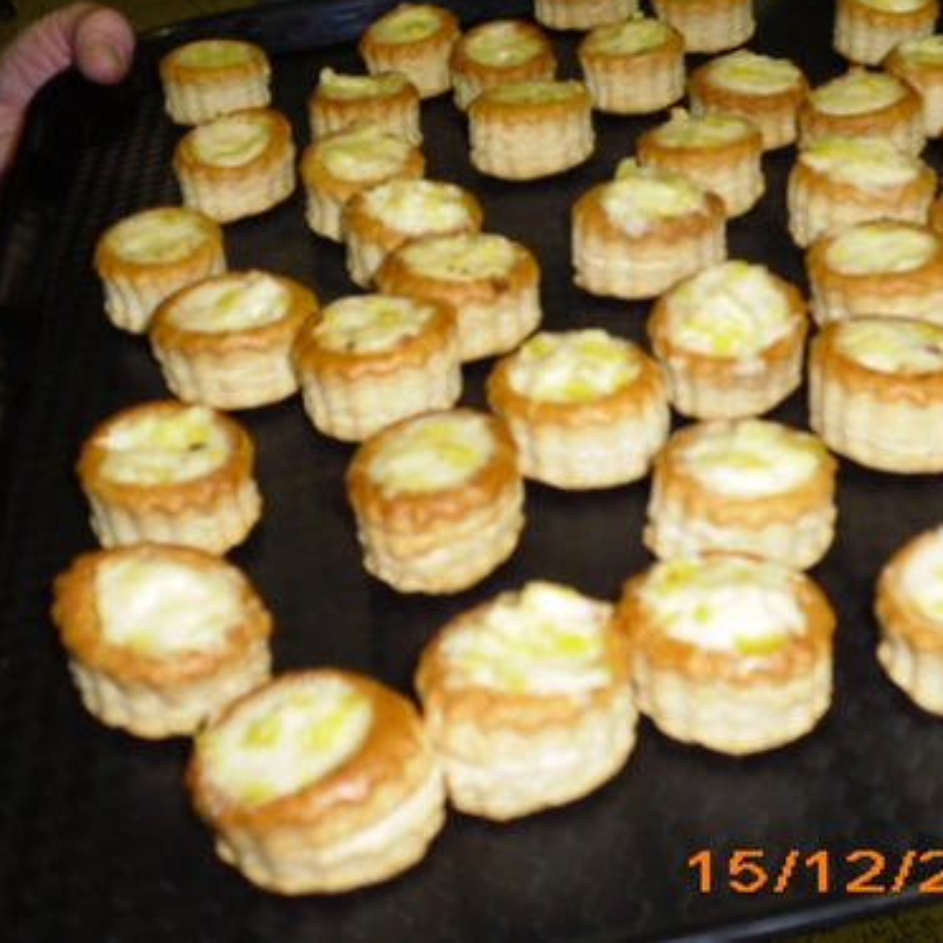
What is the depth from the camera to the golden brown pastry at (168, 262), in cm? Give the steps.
Opposite edges: (106, 315), (220, 227)
Physical span across the line of sight ≈ 4.8 cm
Span in pixels = √((220 - 106)² + (315 - 227)²) = 144 px
Focal length ≈ 1580 px
Distance = focal length · physical span / span in pixels = 1580 · 4.8 / 144 = 52.7 cm
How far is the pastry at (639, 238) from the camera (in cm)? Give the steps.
Opposite edges: (571, 229), (726, 229)
Physical span across the line of sight ≈ 5.3 cm
Span in pixels = 726 - 571 = 155 px
Distance = focal length · physical span / span in pixels = 1580 · 5.3 / 155 = 54.0 cm
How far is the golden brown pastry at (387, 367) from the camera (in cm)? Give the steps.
Opposite edges: (293, 364), (461, 364)
Physical span across the line of sight ≈ 4.6 cm
Span in pixels = 461 - 293 = 168 px
Distance = focal length · physical span / span in pixels = 1580 · 4.6 / 168 = 43.3 cm
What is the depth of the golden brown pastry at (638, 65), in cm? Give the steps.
Opposite edges: (579, 64), (684, 64)
Physical span across the line of sight ≈ 4.1 cm
Span in pixels = 684 - 579 = 105 px
Distance = focal length · physical span / span in pixels = 1580 · 4.1 / 105 = 61.7 cm
